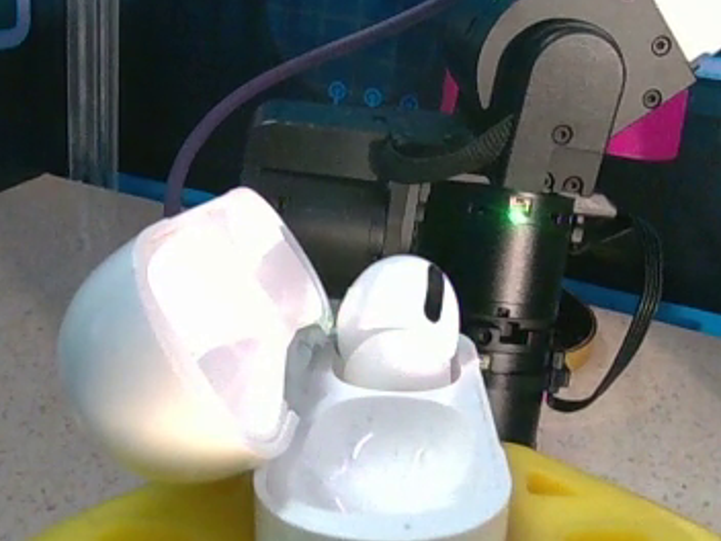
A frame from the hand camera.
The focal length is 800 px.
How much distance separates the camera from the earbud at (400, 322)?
Depth: 7.6 centimeters.

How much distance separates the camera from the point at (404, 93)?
Depth: 74.1 centimeters.

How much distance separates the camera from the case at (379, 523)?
Depth: 5.9 centimeters.

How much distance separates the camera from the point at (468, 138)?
Depth: 27.4 centimeters.

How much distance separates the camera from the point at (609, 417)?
Depth: 53.6 centimeters.

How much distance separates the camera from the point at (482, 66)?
Depth: 24.8 centimeters.

